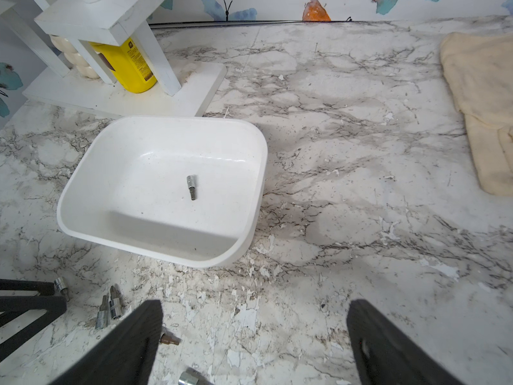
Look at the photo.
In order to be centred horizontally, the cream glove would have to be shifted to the left.
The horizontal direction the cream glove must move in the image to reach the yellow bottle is left.
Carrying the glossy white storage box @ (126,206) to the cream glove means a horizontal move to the right in the frame.
